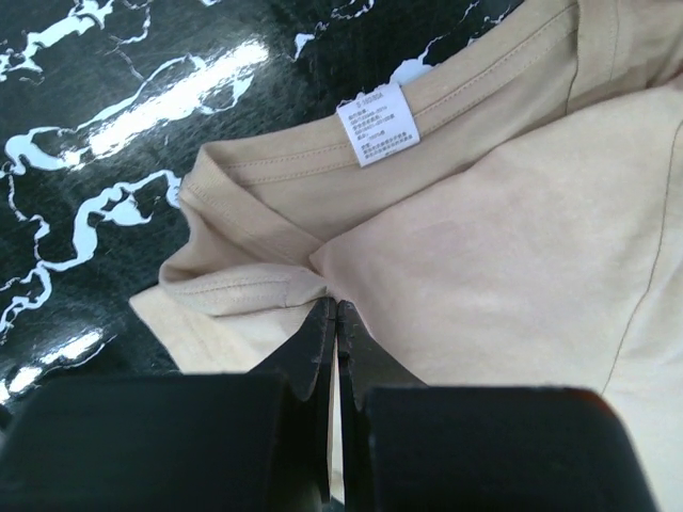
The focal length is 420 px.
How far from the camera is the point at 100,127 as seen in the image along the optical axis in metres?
0.191

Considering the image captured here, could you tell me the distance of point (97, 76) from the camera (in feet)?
0.599

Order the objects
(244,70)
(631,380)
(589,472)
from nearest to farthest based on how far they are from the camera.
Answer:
(589,472) → (244,70) → (631,380)

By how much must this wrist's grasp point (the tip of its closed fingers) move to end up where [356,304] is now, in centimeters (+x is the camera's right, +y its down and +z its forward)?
(0.9, 0.5, 7.8)

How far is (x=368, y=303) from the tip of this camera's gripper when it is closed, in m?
0.082

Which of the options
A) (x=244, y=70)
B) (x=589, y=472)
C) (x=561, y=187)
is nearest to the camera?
(x=589, y=472)

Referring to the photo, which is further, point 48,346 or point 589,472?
point 48,346

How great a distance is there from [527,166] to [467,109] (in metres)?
0.044

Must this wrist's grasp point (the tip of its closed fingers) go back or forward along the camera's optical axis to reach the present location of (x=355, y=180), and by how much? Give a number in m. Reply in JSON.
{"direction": "forward", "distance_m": 0.058}

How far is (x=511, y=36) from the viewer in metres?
0.186

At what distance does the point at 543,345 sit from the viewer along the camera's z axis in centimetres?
25.4

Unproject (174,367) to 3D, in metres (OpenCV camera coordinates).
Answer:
(-0.100, 0.064, 0.246)

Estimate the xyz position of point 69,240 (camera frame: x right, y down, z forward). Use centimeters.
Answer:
(-14.1, -1.0, 21.2)

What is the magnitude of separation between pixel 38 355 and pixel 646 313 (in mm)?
363

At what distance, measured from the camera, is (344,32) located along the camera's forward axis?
0.182m

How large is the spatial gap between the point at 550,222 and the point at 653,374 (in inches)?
5.63

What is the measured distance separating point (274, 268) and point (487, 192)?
0.379ft

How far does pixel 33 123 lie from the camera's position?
18.9cm

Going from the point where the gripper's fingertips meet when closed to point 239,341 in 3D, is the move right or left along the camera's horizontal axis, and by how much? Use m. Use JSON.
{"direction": "left", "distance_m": 0.052}

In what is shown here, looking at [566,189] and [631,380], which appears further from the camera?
[631,380]

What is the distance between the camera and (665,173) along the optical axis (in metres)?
0.215

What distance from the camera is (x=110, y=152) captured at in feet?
0.642

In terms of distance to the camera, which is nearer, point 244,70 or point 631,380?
point 244,70

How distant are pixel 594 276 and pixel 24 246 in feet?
1.026

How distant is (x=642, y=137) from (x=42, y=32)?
0.917 feet

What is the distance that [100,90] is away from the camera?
0.185m

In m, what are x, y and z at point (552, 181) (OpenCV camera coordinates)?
(0.109, -0.041, 0.215)
